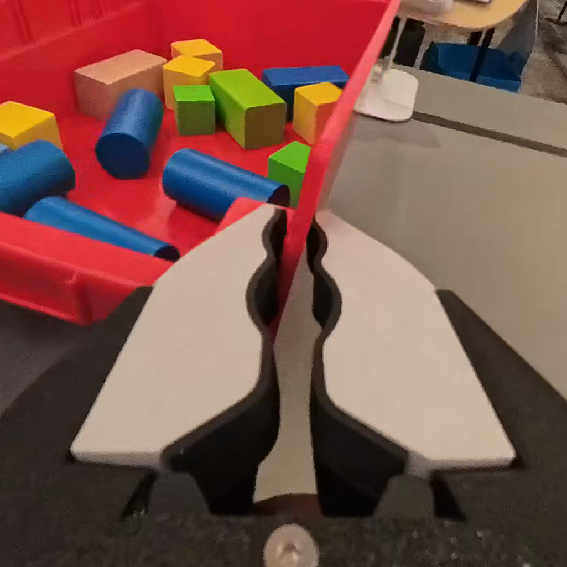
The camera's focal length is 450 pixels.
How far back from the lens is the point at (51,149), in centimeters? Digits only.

21.7

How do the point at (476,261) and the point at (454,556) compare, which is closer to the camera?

point at (454,556)

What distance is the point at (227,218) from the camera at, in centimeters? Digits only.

16.4

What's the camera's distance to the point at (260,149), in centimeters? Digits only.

28.5

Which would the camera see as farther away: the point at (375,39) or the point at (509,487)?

point at (375,39)

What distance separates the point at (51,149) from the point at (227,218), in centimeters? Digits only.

11.6

